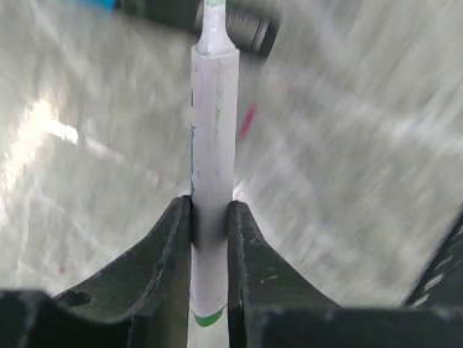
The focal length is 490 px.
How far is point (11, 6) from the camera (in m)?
0.21
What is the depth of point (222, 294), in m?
0.16
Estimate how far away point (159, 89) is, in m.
0.23
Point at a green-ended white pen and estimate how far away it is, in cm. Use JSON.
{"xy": [214, 55], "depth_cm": 12.0}
